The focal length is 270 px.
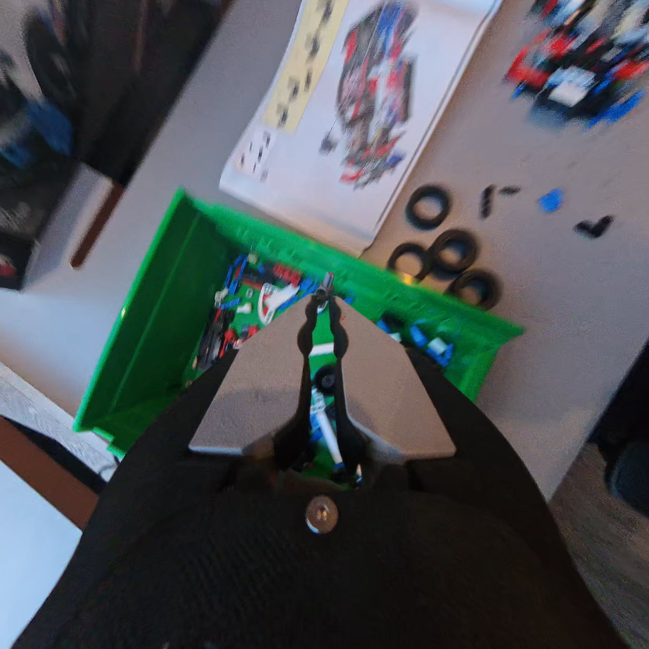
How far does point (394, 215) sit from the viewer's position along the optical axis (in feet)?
0.982

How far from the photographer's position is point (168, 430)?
6.8cm

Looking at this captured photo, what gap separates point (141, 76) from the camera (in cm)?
34.5

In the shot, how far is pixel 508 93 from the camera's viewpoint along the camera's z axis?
29.0 centimetres

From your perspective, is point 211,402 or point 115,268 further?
point 115,268

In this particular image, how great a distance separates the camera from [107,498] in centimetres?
5.6

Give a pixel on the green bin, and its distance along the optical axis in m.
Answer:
(147, 315), 0.238 m

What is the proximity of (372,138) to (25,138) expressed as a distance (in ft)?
1.222

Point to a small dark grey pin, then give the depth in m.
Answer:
[326,283], 0.145 m

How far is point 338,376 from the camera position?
0.086 metres

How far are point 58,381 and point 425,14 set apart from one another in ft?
1.886

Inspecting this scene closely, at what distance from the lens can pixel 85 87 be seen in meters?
0.312

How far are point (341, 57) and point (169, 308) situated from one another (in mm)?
319

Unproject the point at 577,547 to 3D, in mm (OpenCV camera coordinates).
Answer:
(796, 701, 858)

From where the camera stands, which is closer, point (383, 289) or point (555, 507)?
point (383, 289)

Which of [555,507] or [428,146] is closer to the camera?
[428,146]

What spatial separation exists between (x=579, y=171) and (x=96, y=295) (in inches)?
22.01

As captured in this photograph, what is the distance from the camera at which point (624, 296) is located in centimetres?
26.7

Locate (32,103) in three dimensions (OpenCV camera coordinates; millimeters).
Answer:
(-304, -230, 284)
